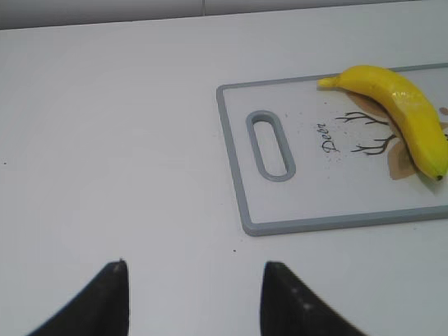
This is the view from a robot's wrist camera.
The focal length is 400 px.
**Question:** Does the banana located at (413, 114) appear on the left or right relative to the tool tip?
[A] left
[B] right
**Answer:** [B]

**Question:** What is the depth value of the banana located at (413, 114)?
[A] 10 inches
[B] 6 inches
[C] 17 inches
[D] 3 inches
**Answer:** [C]

